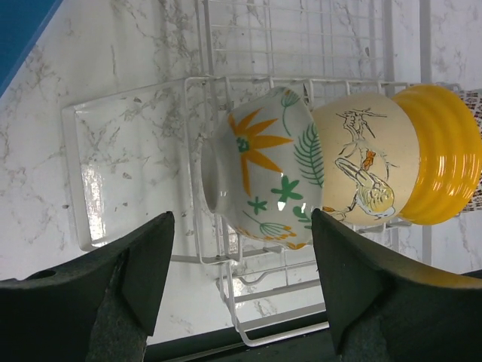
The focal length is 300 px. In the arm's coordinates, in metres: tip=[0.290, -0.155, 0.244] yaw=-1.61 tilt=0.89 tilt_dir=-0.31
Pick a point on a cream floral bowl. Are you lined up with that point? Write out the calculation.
Cream floral bowl: at (261, 160)
Going straight down, the gripper lands at: (221, 208)
Offset right in the picture ≈ 0.018 m
Offset up in the picture ≈ 0.031 m
Picture right, in the arm's axes = (cos(yaw), sin(yaw)) = (cos(-1.61), sin(-1.61)) = (-0.039, -0.999)
Picture up, in the arm's axes = (-sin(yaw), cos(yaw)) = (0.999, -0.039)
Move = offset right × picture right + offset up × picture up = 0.018 × (-0.039, -0.999) + 0.031 × (0.999, -0.039) = (0.030, -0.019) m
New position = tip + move = (0.290, -0.155) + (0.030, -0.019) = (0.320, -0.174) m
Distance to move = √(0.030² + (-0.019)²) = 0.036 m
Lined up (within 0.02 m)? 0.036 ≥ 0.02, so no
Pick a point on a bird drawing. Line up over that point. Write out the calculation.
Bird drawing: at (373, 197)
Going straight down, the gripper lands at: (221, 208)
Offset right in the picture ≈ 0.103 m
Offset up in the picture ≈ 0.005 m
Picture right, in the arm's axes = (cos(yaw), sin(yaw)) = (cos(-1.61), sin(-1.61)) = (-0.039, -0.999)
Picture up, in the arm's axes = (-sin(yaw), cos(yaw)) = (0.999, -0.039)
Move = offset right × picture right + offset up × picture up = 0.103 × (-0.039, -0.999) + 0.005 × (0.999, -0.039) = (0.001, -0.103) m
New position = tip + move = (0.290, -0.155) + (0.001, -0.103) = (0.291, -0.258) m
Distance to move = √(0.001² + (-0.103)²) = 0.103 m
Lined up already (within 0.02 m)? 0.103 ≥ 0.02, so no
